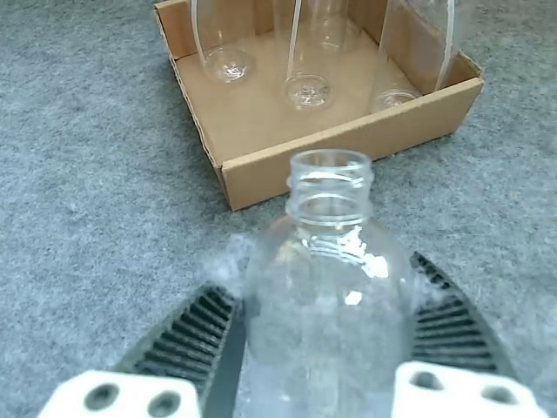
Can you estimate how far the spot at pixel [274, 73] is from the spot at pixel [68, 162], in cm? Just about 15.0 cm.
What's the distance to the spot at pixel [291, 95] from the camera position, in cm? I'd estimate 26.9 cm.
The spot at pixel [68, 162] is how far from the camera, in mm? It's 248 mm away.
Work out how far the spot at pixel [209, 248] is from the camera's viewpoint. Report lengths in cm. I'd estimate 21.2 cm.
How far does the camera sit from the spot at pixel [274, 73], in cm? The spot at pixel [274, 73] sits about 28.1 cm away.
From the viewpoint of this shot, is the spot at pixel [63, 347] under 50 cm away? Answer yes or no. Yes
